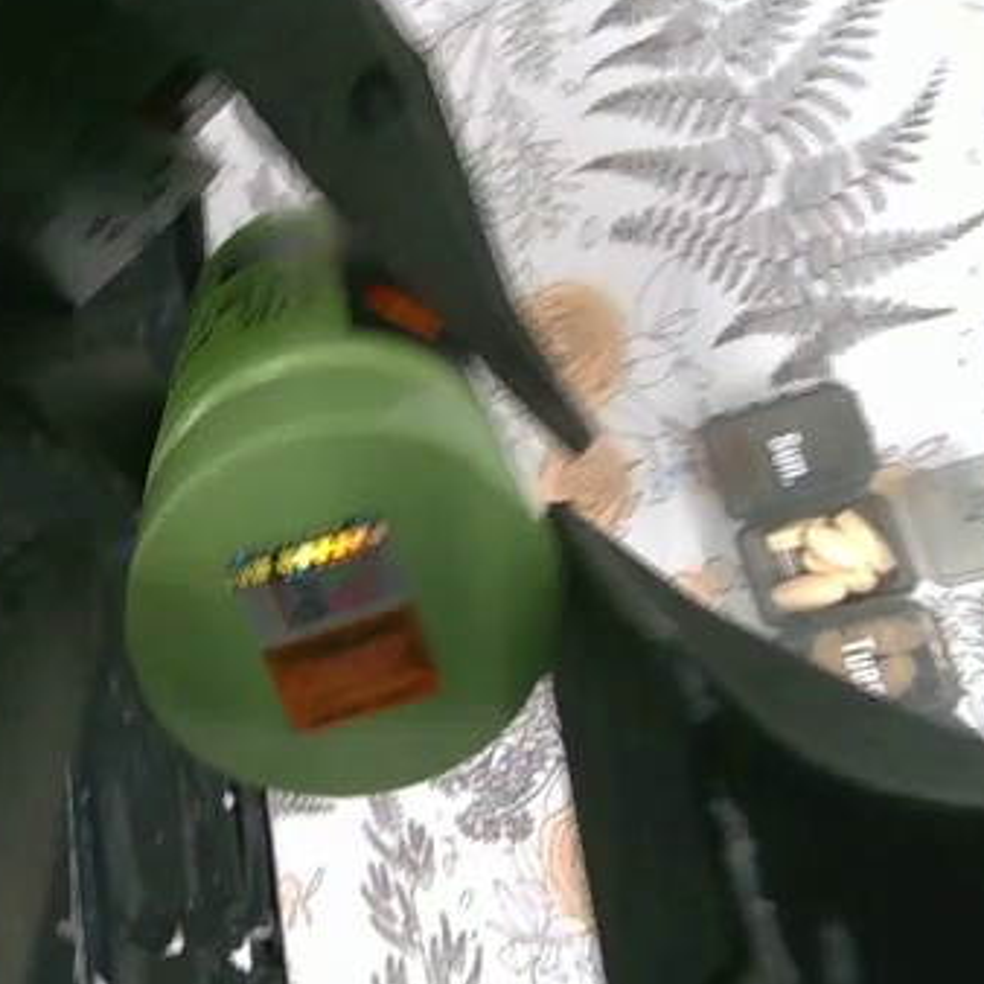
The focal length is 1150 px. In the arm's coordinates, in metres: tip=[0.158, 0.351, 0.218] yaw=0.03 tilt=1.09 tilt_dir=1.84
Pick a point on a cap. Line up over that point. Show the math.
Cap: at (339, 589)
Spot straight below the gripper: (319, 538)
Error right in the image ≈ 0.011 m
Error up in the image ≈ -0.006 m
Image right, in the arm's axes = (cos(yaw), sin(yaw)) = (cos(0.03), sin(0.03)) = (1.000, 0.030)
Image up, in the arm's axes = (-sin(yaw), cos(yaw)) = (-0.030, 1.000)
Move = error right · image right + error up · image up = 0.011 · (1.000, 0.030) + (-0.006) · (-0.030, 1.000) = (0.011, -0.006) m
New position = tip + move = (0.158, 0.351) + (0.011, -0.006) = (0.169, 0.345) m
Length of the move = √(0.011² + (-0.006)²) = 0.013 m
Already lined up (within 0.02 m)? 0.013 < 0.02, so yes
